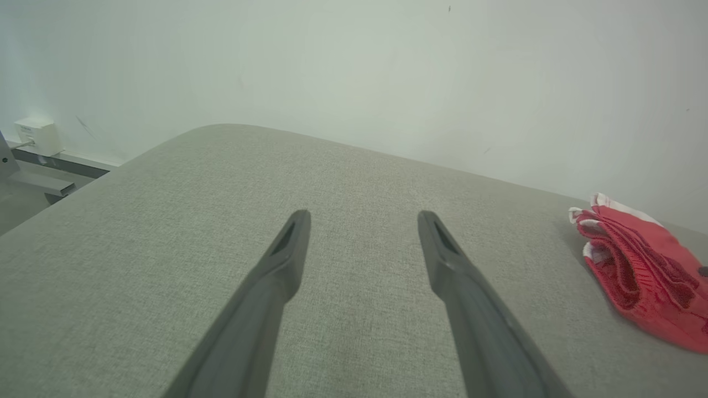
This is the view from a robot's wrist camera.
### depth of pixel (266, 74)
About 576 mm.

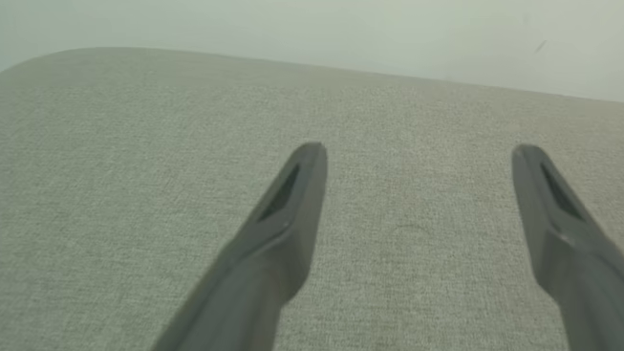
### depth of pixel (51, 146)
About 337 mm.

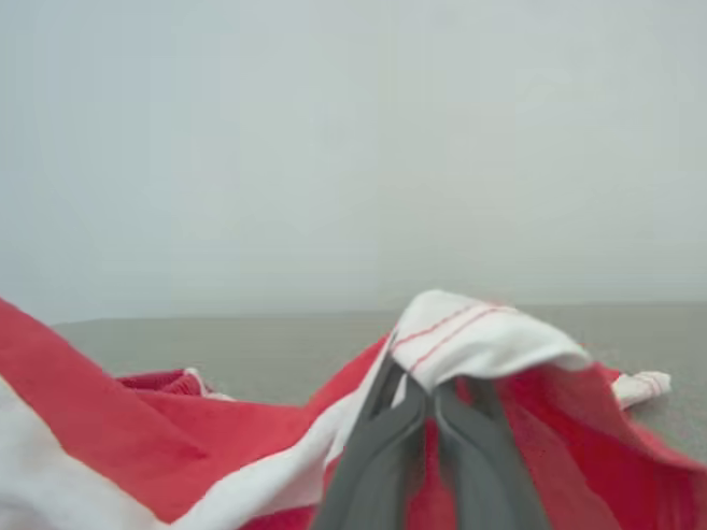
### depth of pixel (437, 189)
About 576 mm.

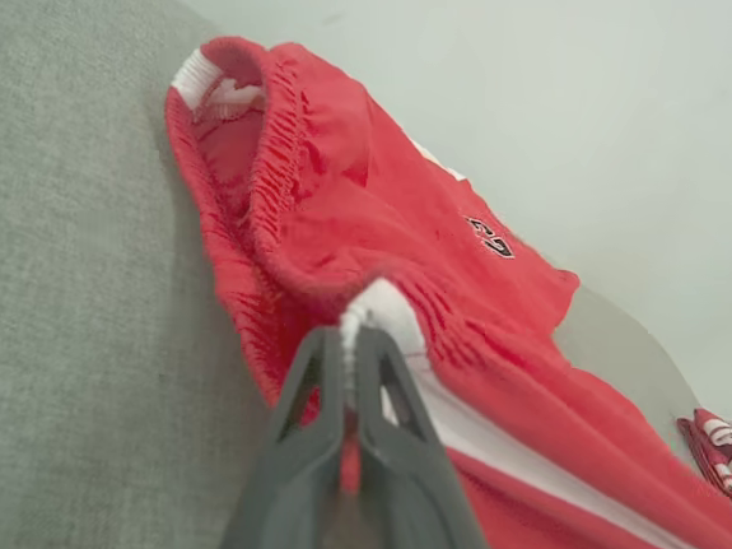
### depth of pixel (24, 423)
About 125 mm.

